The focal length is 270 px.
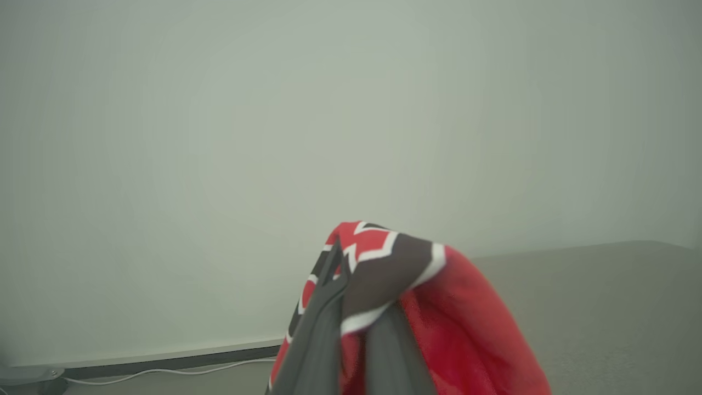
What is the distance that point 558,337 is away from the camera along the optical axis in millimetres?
382

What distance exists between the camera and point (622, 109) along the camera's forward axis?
0.817 m

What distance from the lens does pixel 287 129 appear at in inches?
27.55

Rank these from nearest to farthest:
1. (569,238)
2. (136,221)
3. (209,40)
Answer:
(209,40), (136,221), (569,238)

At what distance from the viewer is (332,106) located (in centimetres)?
69.6

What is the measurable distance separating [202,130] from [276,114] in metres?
0.188

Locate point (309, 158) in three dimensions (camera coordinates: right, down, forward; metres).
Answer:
(-0.109, -0.162, 0.730)

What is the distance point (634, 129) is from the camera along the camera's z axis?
85.0 centimetres

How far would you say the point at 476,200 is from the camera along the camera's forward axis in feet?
2.766

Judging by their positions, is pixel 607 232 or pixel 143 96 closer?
pixel 143 96

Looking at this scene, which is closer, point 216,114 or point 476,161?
point 216,114

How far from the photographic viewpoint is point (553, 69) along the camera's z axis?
0.742 metres

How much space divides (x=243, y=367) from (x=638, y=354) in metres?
0.947

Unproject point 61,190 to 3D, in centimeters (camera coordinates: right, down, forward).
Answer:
(-73.4, -7.1, 65.7)

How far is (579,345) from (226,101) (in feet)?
2.738

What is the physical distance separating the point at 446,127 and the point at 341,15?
15.22 inches

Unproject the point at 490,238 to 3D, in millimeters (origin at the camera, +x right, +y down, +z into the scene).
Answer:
(472, 70, 904)

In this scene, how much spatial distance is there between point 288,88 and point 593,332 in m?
0.768

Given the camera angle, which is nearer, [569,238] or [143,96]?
[143,96]

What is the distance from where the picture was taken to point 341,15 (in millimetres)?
631

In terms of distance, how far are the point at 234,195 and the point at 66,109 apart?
0.426 meters

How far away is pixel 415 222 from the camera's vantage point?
83.6 cm

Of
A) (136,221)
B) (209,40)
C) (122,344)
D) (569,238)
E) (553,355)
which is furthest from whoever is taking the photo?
(569,238)
